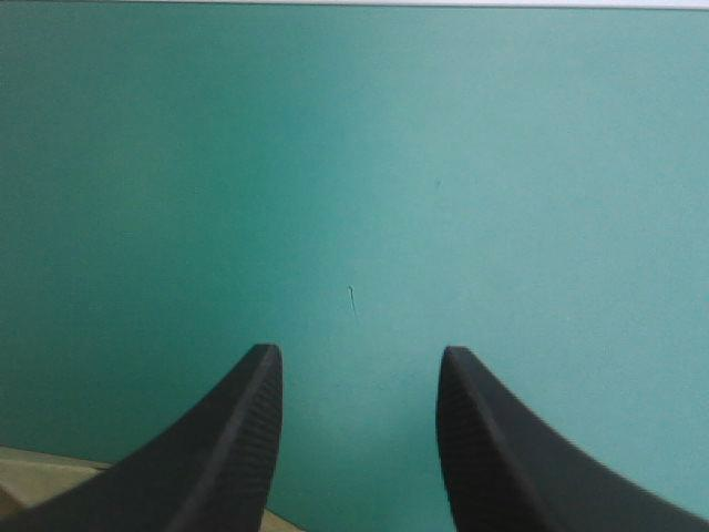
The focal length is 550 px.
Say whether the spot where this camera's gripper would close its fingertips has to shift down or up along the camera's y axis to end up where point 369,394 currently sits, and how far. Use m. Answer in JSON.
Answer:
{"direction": "down", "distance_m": 0.055}

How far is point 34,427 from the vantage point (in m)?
0.337

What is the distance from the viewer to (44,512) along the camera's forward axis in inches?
2.41

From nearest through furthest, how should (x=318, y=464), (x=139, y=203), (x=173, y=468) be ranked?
(x=173, y=468)
(x=318, y=464)
(x=139, y=203)

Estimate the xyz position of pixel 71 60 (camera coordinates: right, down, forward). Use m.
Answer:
(-0.217, -0.139, 0.426)

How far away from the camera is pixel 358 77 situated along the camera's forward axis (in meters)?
0.379

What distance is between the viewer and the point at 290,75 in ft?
1.275

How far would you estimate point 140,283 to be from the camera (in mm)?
356

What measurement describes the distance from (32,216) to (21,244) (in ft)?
0.068

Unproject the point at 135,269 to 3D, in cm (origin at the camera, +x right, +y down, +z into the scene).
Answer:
(-14.2, 1.9, 36.0)

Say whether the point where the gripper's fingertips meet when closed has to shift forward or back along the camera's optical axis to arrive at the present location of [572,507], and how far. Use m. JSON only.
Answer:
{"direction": "back", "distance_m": 0.058}

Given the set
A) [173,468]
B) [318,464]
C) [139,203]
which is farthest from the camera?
[139,203]

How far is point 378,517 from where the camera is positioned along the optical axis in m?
0.291

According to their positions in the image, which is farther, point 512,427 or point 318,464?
point 318,464

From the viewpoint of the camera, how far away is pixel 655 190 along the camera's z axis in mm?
320

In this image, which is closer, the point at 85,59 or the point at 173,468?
the point at 173,468

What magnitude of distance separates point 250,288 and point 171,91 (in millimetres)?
166

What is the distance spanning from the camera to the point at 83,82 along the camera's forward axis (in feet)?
1.369

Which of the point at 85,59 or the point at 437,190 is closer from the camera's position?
the point at 437,190

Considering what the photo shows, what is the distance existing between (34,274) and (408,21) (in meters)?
0.308

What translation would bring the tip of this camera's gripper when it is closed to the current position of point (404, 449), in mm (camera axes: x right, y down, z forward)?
(27, 81, 176)

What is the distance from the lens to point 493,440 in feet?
0.271

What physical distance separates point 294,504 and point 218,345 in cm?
10.0

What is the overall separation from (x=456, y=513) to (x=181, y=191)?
0.313m

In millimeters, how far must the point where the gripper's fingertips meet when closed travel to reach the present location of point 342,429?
199

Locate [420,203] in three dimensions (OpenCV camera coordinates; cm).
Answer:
(4.2, -2.3, 34.1)

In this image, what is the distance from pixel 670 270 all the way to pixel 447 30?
0.687 ft
